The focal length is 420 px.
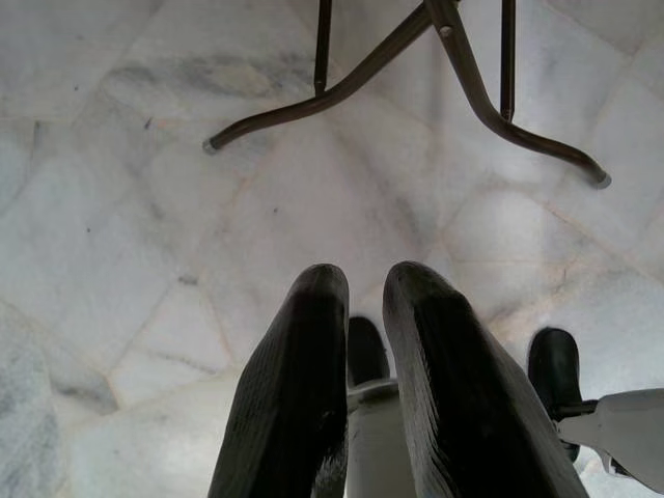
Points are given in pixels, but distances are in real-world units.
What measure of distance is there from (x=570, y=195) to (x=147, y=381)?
76.7cm

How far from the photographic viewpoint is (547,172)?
0.70 metres

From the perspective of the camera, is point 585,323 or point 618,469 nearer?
point 618,469

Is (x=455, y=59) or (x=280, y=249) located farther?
(x=280, y=249)

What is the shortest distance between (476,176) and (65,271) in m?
0.73

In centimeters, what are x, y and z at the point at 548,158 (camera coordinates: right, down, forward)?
(35.8, -15.2, 70.1)

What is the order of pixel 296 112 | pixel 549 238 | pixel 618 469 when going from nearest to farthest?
1. pixel 618 469
2. pixel 296 112
3. pixel 549 238

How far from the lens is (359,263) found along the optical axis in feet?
2.30

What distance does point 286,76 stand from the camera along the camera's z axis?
0.74 metres

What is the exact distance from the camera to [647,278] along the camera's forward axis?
0.67m

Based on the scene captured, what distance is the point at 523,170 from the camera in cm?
70.1

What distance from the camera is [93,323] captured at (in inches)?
28.09

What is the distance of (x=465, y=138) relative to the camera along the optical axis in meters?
0.71

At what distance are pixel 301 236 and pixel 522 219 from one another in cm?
36.9

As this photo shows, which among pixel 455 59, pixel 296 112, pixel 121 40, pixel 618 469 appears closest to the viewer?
pixel 455 59

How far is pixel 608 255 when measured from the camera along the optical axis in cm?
67.8

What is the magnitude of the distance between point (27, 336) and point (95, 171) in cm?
30.8

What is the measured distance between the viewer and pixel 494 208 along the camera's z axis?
0.70 meters

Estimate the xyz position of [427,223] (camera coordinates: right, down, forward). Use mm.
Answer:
(154, -42, 701)

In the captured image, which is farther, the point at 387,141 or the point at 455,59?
the point at 387,141

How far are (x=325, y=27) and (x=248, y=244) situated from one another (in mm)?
357

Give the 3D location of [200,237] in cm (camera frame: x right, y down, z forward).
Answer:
(-23.1, -2.0, 72.1)

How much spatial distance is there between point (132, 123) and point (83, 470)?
59.7 cm
